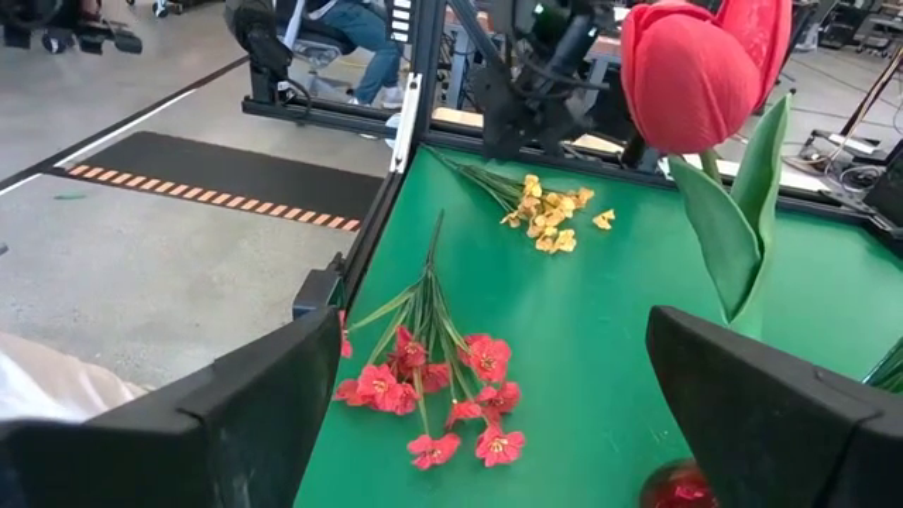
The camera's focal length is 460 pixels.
How far do I shift left or right to line up with the leaf near 725,234? Use m. Roughly is fine. Positive means left. -> -0.09
Along the approach direction, how far must the gripper still advance to reach the leaf near 725,234? Use m. Roughly is fine. -> 0.06
